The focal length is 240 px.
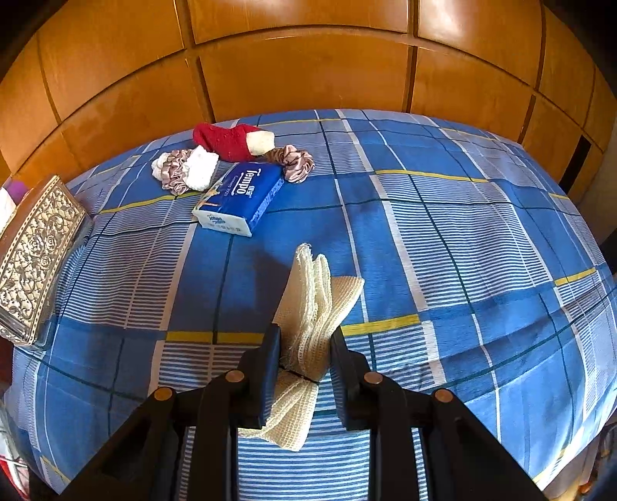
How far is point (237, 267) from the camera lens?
6.63 inches

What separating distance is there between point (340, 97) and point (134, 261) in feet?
1.375

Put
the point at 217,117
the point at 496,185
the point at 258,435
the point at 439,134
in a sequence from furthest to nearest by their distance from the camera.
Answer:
1. the point at 217,117
2. the point at 439,134
3. the point at 496,185
4. the point at 258,435

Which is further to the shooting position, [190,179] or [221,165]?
[221,165]

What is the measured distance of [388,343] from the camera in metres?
0.128

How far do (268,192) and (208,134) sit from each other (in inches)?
5.46

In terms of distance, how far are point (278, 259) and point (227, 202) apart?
2.42 inches

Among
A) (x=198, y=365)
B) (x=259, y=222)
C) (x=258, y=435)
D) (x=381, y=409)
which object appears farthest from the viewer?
(x=259, y=222)

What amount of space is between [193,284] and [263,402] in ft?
0.392

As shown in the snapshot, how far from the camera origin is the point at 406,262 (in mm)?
162

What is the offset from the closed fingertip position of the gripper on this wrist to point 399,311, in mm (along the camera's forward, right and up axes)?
(11, 60, 10)

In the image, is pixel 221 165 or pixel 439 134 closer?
pixel 221 165

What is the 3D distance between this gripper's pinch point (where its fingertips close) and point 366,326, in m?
0.038

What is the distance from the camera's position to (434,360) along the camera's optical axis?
119 millimetres

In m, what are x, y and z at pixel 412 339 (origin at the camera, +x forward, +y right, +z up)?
(0.128, 0.066, -0.042)

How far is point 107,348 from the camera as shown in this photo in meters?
0.128

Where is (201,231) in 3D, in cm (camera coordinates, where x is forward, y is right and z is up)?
(19.3, -8.9, 3.3)

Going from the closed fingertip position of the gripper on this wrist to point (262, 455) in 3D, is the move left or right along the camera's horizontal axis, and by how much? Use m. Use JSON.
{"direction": "left", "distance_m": 0.022}

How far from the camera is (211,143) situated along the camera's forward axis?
24.3 centimetres

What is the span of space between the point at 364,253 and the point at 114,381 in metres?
0.207

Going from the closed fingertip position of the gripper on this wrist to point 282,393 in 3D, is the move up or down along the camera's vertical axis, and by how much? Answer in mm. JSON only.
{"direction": "down", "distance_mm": 24}

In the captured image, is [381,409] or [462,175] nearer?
[381,409]

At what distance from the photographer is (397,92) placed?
334 mm

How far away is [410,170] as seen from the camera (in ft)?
0.750

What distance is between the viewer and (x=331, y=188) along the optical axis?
214 millimetres

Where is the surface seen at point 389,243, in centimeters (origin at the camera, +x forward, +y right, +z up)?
(17.3, 6.6, 1.9)
